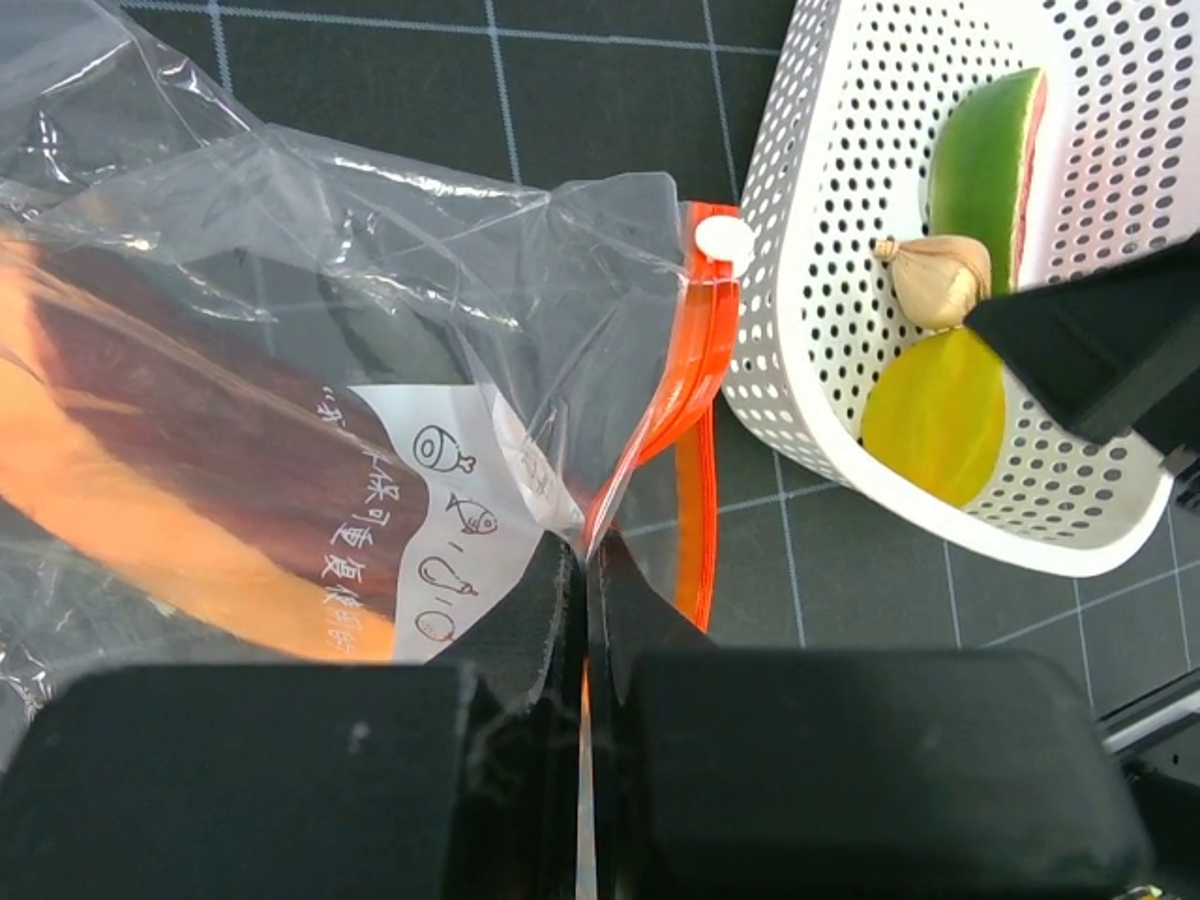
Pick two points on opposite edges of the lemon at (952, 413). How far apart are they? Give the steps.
Real span ≈ 6.4 cm
Opposite edges: (884, 371), (1000, 443)
Apparent span = √((1000 - 884)² + (443 - 371)²) = 137 px
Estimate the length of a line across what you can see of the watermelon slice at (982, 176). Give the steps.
Real span ≈ 5.0 cm
Opposite edges: (933, 169), (1027, 183)
Apparent span = √((1027 - 933)² + (183 - 169)²) = 95 px
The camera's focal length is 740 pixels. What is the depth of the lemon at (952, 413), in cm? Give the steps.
Depth = focal length × real span / apparent span = 740 × 6.4 / 137 = 34.6 cm
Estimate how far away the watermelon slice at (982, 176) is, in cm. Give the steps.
Depth = focal length × real span / apparent span = 740 × 5.0 / 95 = 38.9 cm
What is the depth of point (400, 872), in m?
0.029
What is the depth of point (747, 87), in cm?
35.4
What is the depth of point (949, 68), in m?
0.403
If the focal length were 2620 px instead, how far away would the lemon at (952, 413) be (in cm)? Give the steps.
Depth = focal length × real span / apparent span = 2620 × 6.4 / 137 = 122.4 cm
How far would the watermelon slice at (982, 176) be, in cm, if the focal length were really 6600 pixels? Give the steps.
Depth = focal length × real span / apparent span = 6600 × 5.0 / 95 = 347.4 cm
